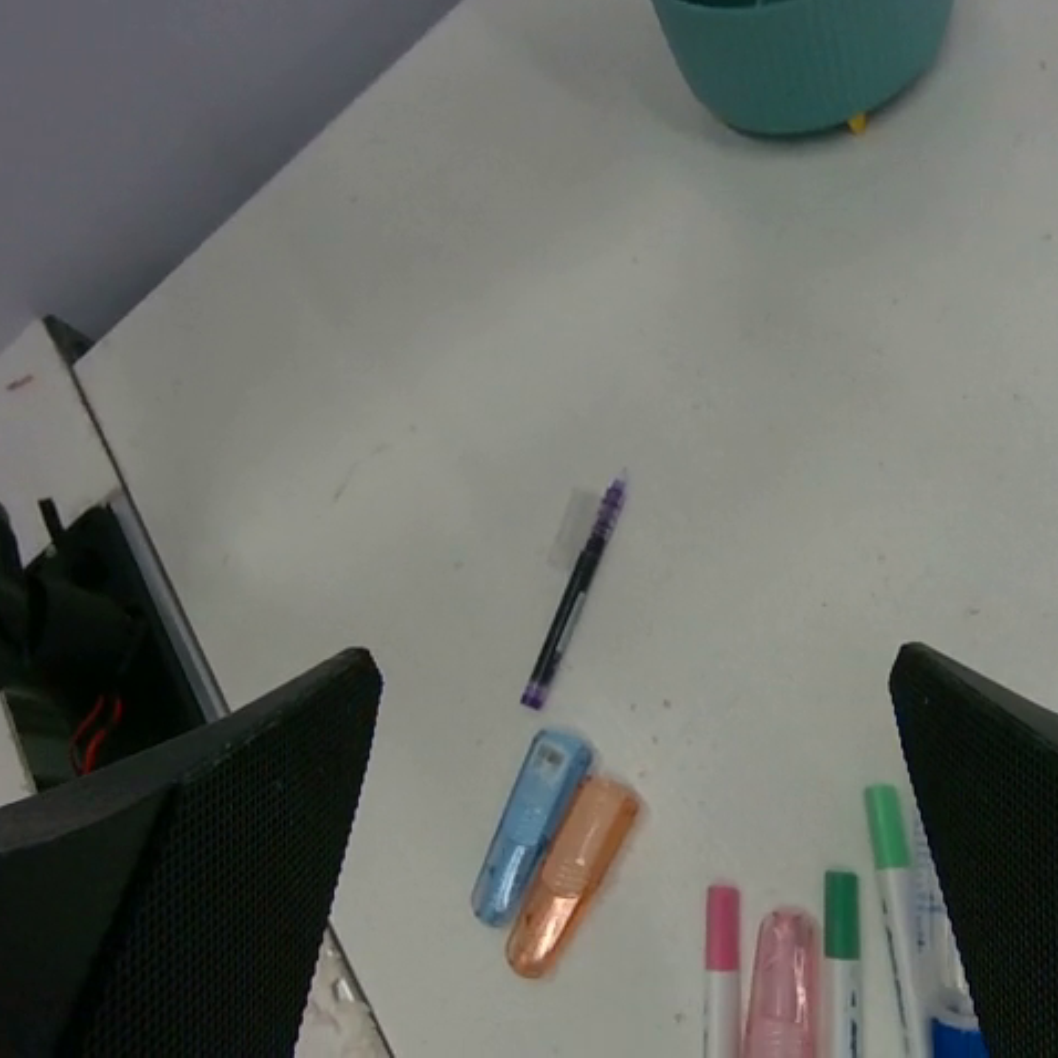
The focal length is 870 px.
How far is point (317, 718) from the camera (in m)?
0.120
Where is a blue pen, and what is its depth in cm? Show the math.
Location: (561, 758)
Edges: (479, 917), (570, 735)
Size in pixels = √((570 - 479)² + (917 - 735)²) = 203 px
Actual size ≈ 8.6 cm
Depth = focal length · actual size / size in pixels = 870 · 8.6 / 203 = 36.9 cm
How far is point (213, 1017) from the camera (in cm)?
9.1
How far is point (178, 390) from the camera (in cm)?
56.6
